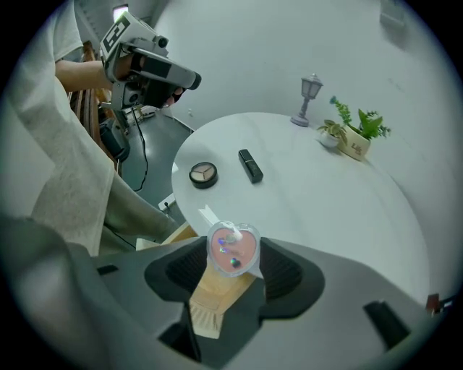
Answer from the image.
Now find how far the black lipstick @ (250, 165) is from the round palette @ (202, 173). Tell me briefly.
Close to 3.4 inches.
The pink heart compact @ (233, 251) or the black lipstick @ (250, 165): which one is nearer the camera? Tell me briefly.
I'd say the pink heart compact.
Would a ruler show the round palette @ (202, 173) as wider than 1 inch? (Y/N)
Y
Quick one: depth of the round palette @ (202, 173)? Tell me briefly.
Around 7.4 inches.
